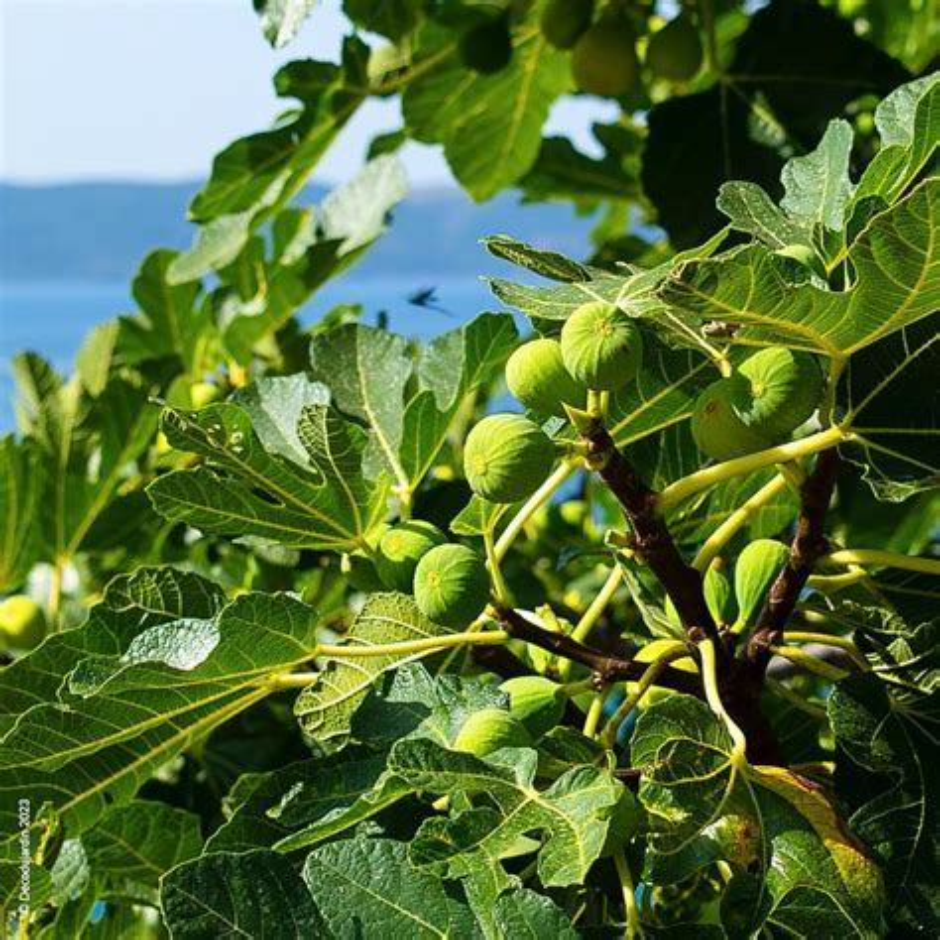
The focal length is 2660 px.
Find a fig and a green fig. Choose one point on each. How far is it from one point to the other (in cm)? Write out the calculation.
Fig: pixel (756, 576), depth ≈ 127.7 cm
Green fig: pixel (506, 457), depth ≈ 117.1 cm
Offset across the image ≈ 13.4 cm
Depth offset = 127.7 − 117.1 = 10.6 cm
Total distance = √(offset across the image² + depth offset²) = √(13.4² + 10.6²) = 17.1 cm
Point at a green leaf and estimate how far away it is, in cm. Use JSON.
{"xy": [270, 480], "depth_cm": 131.7}
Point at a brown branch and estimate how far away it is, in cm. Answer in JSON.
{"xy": [653, 536], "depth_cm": 118.0}
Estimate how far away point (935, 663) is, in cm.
123.1
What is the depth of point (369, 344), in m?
1.526
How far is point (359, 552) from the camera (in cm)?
135.6
